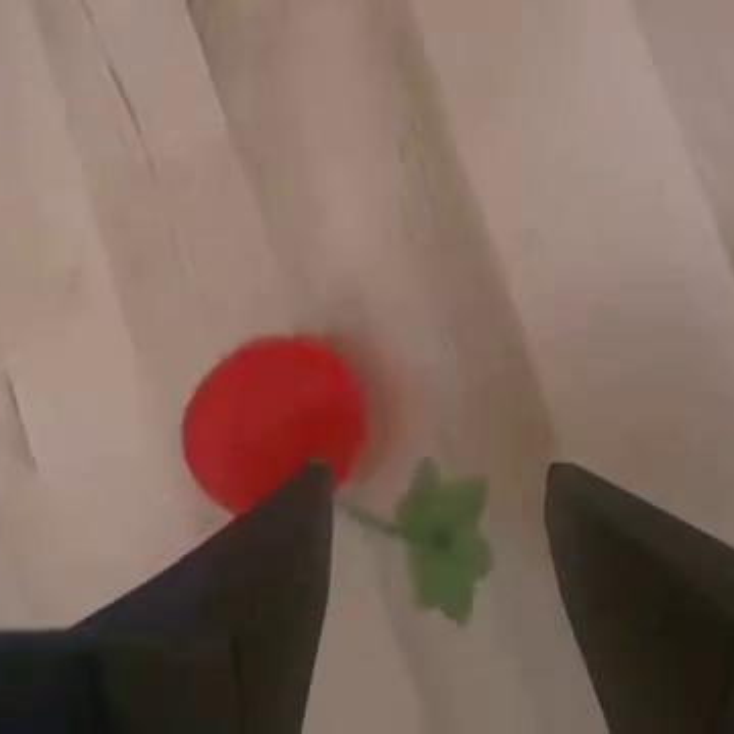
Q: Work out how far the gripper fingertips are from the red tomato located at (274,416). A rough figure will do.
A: 5 cm.
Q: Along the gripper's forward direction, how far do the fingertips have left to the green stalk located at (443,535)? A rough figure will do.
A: 3 cm.
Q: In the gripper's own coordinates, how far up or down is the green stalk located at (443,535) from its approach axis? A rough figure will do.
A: Down 3 cm.
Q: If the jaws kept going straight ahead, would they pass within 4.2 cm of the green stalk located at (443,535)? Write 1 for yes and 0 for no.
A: 1
